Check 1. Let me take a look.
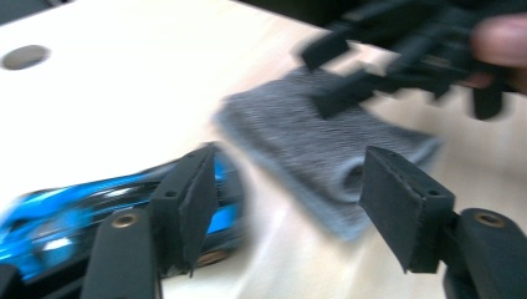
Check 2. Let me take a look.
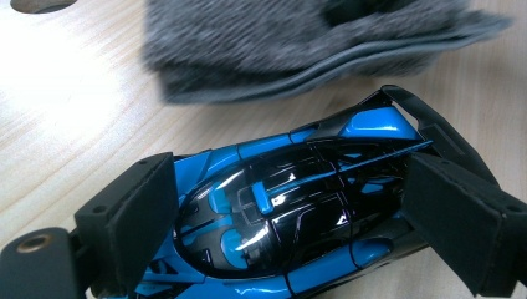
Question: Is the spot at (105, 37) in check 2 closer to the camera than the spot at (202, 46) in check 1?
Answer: yes

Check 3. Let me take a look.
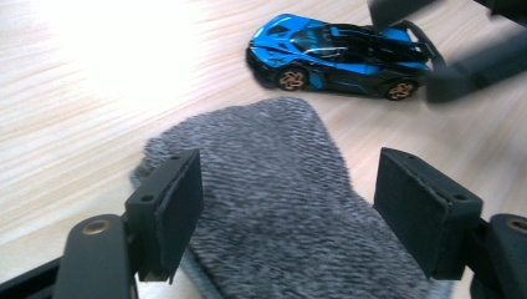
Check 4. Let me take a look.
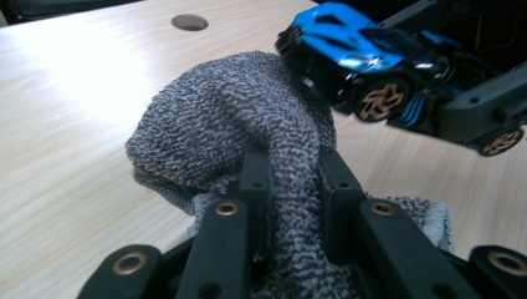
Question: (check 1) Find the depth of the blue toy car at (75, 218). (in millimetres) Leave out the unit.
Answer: 145

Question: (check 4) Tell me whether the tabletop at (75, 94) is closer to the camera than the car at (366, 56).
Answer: no

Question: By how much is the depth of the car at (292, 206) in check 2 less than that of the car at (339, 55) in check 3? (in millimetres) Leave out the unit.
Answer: 108

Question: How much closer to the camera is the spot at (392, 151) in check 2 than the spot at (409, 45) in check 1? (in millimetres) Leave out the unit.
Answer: 30

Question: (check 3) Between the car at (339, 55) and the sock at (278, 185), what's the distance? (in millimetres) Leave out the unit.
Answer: 120

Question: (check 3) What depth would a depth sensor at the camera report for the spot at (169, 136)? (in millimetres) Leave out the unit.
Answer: 125

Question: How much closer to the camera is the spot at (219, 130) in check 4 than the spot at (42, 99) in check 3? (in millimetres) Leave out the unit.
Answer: 72

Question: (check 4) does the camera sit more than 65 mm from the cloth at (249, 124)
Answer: yes

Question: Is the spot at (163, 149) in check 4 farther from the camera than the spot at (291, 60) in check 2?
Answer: no

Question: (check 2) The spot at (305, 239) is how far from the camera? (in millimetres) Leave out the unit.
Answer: 90

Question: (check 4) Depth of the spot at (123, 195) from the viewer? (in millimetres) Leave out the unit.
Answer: 193

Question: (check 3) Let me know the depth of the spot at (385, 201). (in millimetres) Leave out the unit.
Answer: 92

